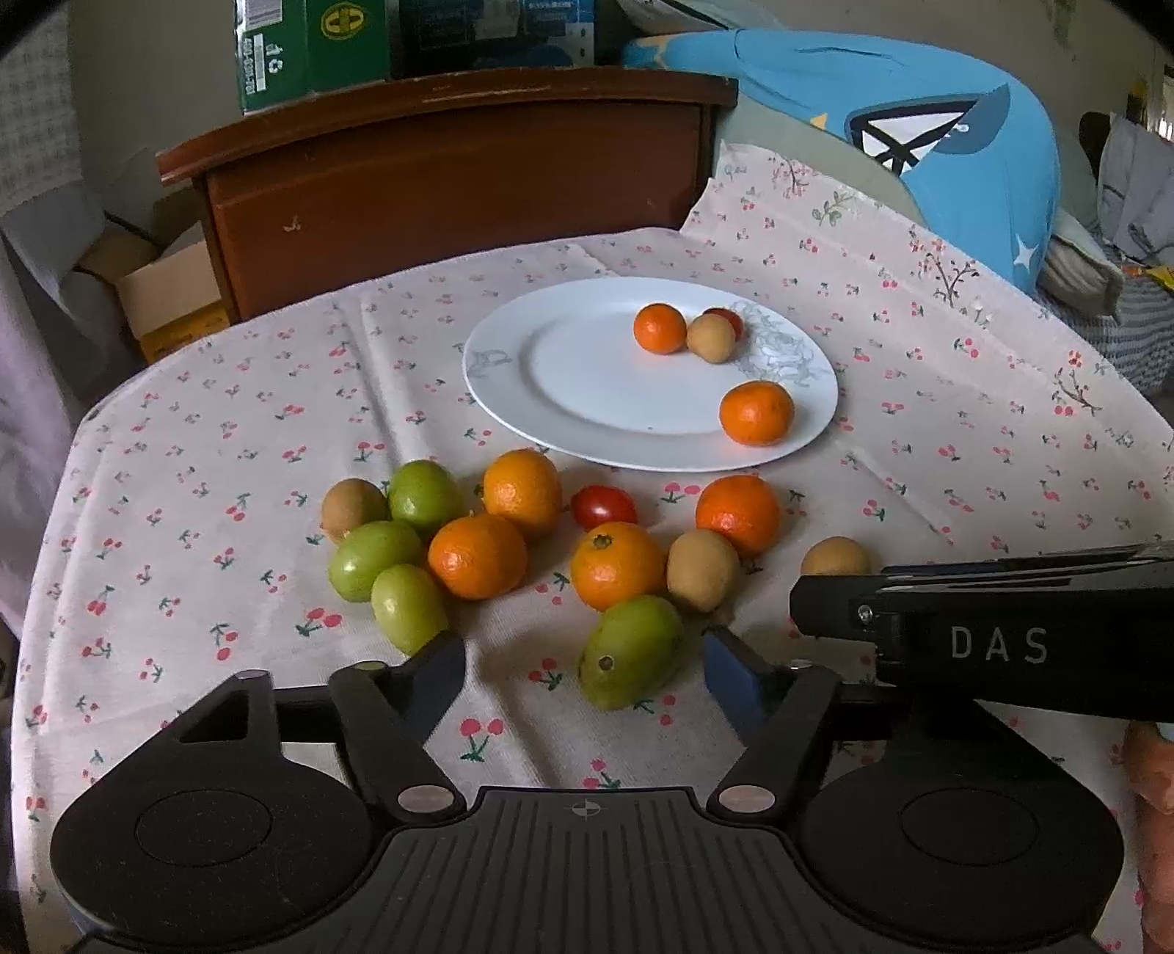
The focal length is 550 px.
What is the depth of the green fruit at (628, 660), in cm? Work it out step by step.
True span ≈ 3.7 cm
Endpoints: (603, 711), (660, 597)
Apparent span = √((660 - 603)² + (711 - 597)²) = 127 px
Depth = focal length · true span / apparent span = 550 · 3.7 / 127 = 16.0 cm
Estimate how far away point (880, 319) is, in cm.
34.6
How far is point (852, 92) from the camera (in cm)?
28.5
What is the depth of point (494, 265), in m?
0.409
